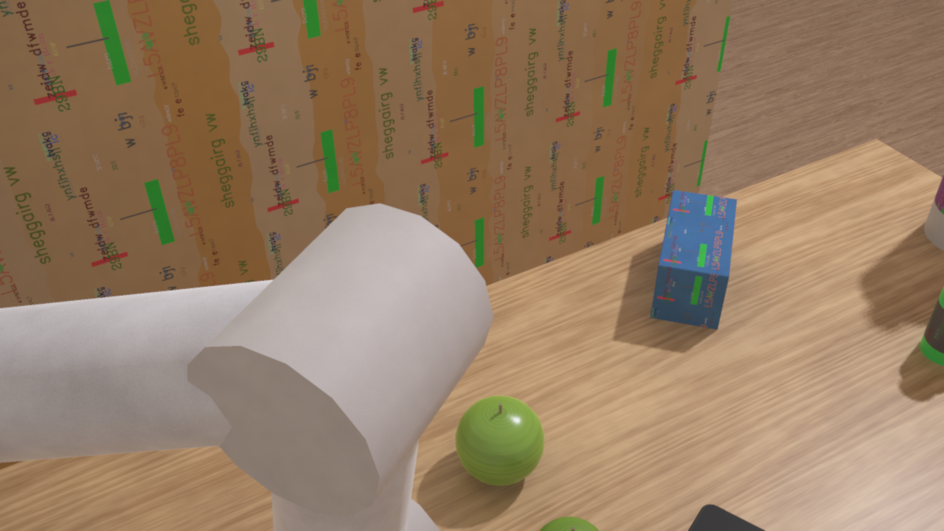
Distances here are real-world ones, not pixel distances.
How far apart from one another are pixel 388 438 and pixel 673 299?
595 millimetres

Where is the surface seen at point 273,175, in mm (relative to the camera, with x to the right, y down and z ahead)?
(-247, -112, 1156)

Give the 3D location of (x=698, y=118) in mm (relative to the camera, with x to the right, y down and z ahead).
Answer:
(364, -237, 1497)

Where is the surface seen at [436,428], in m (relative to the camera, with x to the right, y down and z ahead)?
(-0.033, 0.149, 0.847)

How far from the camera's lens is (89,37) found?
95.1 centimetres

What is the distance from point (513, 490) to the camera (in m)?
0.794

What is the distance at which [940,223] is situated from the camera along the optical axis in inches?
40.55

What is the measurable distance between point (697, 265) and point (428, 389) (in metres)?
0.556

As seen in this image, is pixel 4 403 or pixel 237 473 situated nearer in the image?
pixel 4 403

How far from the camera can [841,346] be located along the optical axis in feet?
3.031

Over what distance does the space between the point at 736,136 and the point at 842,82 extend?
56.7cm

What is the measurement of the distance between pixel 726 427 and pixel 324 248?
1.754 ft

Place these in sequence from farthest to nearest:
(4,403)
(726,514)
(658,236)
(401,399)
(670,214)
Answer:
(658,236), (670,214), (726,514), (4,403), (401,399)

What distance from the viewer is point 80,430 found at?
1.410 ft

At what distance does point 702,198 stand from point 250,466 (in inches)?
26.90

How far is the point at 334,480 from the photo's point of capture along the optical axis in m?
0.406

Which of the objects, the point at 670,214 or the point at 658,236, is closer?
the point at 670,214

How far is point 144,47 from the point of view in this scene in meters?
0.985

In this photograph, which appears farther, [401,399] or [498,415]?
[498,415]

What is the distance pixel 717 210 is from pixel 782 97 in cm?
240.0

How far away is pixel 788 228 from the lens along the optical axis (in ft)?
3.518

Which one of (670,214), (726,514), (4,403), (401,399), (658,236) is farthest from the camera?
(658,236)

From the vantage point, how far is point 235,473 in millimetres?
810
